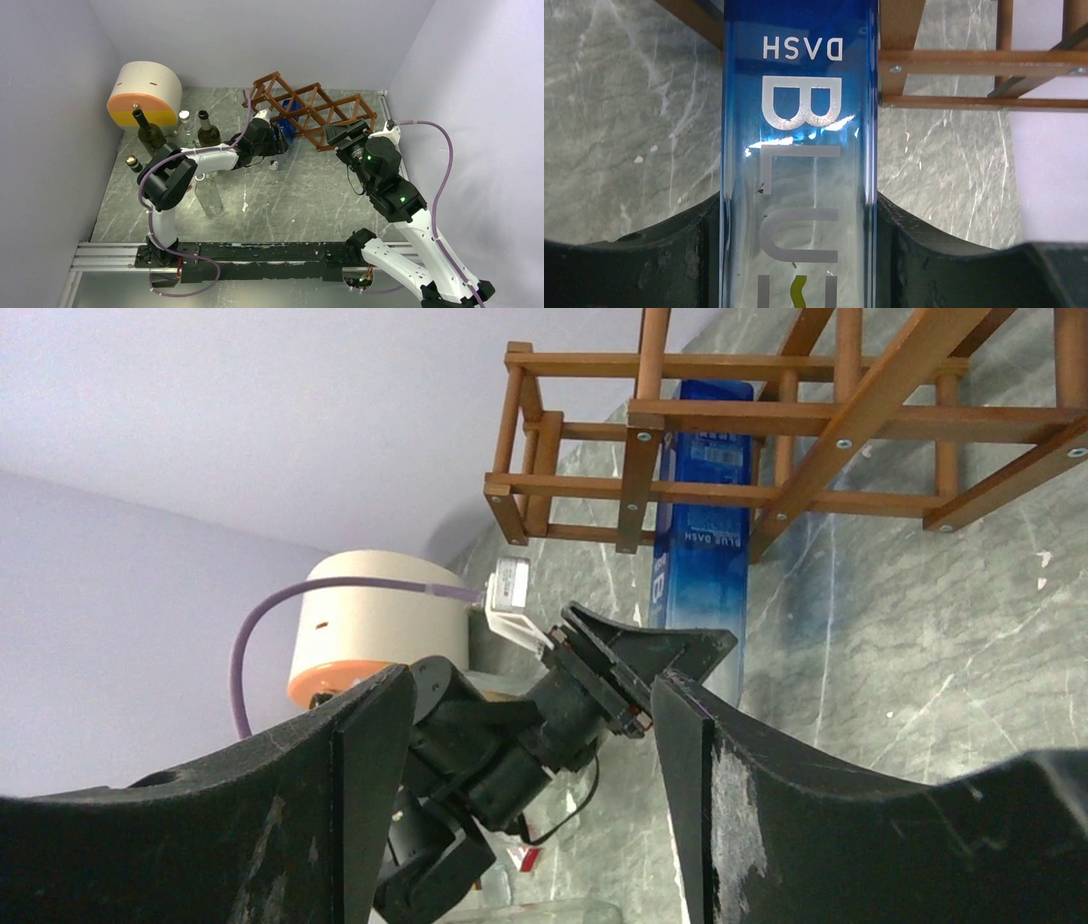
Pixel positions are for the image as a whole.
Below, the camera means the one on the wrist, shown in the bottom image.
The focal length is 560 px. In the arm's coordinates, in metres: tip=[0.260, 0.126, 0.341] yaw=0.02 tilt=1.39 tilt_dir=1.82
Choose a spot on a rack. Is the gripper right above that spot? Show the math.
Rack: at (796, 430)
Where the gripper would land: (977, 779)
Error right in the picture ~ 0.012 m (as if seen from straight overhead; perspective puts the point's pixel left of the landing spot)
Error up in the picture ~ 0.166 m
Picture right, in the arm's axes = (cos(yaw), sin(yaw)) = (cos(0.02), sin(0.02)) = (1.000, 0.020)
Picture up, in the arm's axes = (-sin(yaw), cos(yaw)) = (-0.020, 1.000)
Move = error right * picture right + error up * picture up = 0.012 * (1.000, 0.020) + 0.166 * (-0.020, 1.000) = (0.009, 0.166) m
New position = tip + move = (0.260, 0.126) + (0.009, 0.166) = (0.269, 0.292) m
Distance to move = sqrt(0.009**2 + 0.166**2) = 0.166 m
Lined up (within 0.02 m)? 0.166 >= 0.02, so no
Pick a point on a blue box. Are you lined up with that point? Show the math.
Blue box: at (702, 540)
Where the gripper would land: (977, 779)
Error right in the picture ~ -0.106 m
Error up in the picture ~ 0.181 m
Picture right, in the arm's axes = (cos(yaw), sin(yaw)) = (cos(0.02), sin(0.02)) = (1.000, 0.020)
Picture up, in the arm's axes = (-sin(yaw), cos(yaw)) = (-0.020, 1.000)
Move = error right * picture right + error up * picture up = -0.106 * (1.000, 0.020) + 0.181 * (-0.020, 1.000) = (-0.110, 0.179) m
New position = tip + move = (0.260, 0.126) + (-0.110, 0.179) = (0.150, 0.305) m
Distance to move = sqrt((-0.110)**2 + 0.179**2) = 0.210 m
Lined up (within 0.02 m)? 0.210 >= 0.02, so no
